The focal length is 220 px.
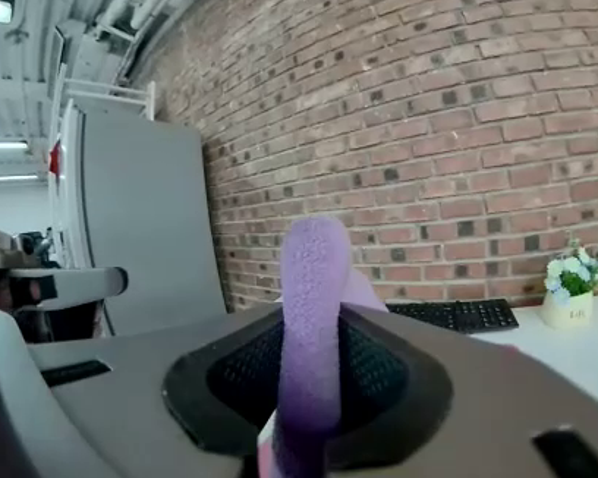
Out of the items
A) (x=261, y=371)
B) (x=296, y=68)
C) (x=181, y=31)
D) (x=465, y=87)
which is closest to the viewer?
(x=261, y=371)

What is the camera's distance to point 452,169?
482 millimetres

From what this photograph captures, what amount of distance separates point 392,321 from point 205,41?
4.713 ft

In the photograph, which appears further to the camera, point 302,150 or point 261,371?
point 302,150

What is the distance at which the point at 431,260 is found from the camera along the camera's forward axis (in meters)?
0.57

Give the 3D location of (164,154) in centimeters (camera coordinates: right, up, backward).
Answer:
(-53.6, 31.0, -76.3)

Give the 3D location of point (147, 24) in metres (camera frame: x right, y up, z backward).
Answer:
(-1.111, 1.402, -0.926)

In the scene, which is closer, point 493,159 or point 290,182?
point 493,159

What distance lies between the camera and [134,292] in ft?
2.27

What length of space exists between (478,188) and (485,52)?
0.38m

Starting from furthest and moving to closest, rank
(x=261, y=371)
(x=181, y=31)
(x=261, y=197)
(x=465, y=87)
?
(x=181, y=31), (x=261, y=197), (x=465, y=87), (x=261, y=371)

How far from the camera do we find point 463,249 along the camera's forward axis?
1.695 feet

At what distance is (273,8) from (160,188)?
0.88 m

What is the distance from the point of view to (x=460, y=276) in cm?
53.6

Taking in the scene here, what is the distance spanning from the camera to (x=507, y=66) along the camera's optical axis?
31.5 centimetres

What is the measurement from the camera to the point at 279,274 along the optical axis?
89.4 centimetres

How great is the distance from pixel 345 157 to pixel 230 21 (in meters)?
0.95

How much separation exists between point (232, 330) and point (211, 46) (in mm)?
1341

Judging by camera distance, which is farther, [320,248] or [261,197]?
[261,197]

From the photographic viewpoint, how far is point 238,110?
82.7 centimetres

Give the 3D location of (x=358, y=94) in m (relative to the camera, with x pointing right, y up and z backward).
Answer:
(0.177, 0.429, -0.557)

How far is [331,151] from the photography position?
652mm

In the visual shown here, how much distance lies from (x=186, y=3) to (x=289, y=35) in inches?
43.12
